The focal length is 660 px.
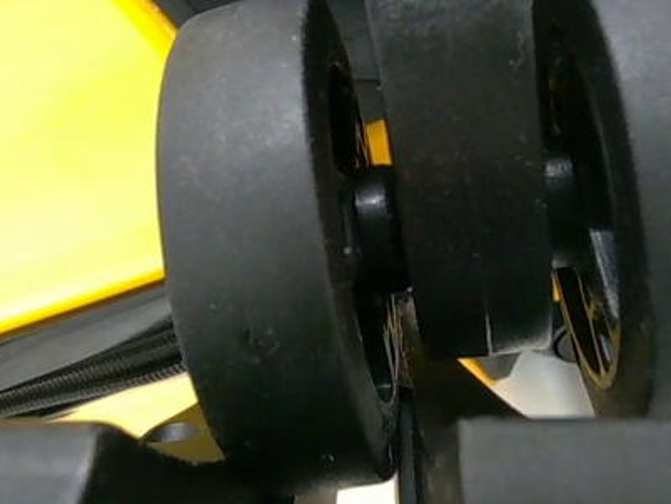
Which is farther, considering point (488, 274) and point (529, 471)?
point (488, 274)

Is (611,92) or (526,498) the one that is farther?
(611,92)

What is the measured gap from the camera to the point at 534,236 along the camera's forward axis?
0.070m

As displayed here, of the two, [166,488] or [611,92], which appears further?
[611,92]

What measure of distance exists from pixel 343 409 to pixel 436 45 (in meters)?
0.037

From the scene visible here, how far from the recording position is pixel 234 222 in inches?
2.47

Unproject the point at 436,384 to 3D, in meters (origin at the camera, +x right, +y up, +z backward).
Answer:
(0.014, -0.018, -0.090)

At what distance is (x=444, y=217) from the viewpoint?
71 mm

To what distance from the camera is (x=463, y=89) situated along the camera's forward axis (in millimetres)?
66

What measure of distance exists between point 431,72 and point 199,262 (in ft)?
0.097

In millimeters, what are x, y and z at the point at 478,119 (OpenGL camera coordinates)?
(15, 14, -67)

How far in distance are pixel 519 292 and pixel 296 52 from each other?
0.036m

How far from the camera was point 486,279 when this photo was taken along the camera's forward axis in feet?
0.241

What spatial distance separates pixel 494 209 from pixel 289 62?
0.027m

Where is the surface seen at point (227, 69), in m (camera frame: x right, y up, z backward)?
(-0.011, 0.019, -0.070)

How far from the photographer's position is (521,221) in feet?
0.229

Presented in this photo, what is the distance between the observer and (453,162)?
2.70 inches

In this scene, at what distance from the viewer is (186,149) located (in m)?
0.066

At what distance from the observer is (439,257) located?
73 mm

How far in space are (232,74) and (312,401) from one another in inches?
1.34

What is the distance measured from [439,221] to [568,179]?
0.017 m
